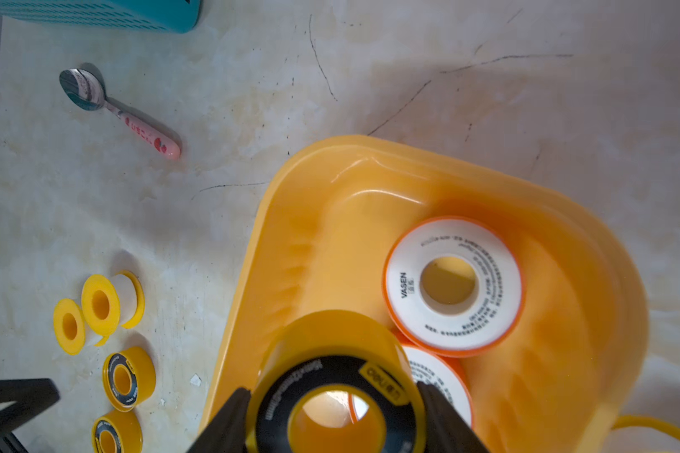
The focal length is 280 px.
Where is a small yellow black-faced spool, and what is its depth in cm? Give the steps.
Location: (336, 351)
Endpoints: (249, 405), (422, 405)
Size in pixels = 422 - 249 = 173 px
Physical size ≈ 5.0 cm
Depth = focal length · physical size / size in pixels = 280 · 5.0 / 173 = 8.1 cm
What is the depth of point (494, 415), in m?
0.165
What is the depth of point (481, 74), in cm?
16.8
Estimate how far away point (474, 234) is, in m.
0.150
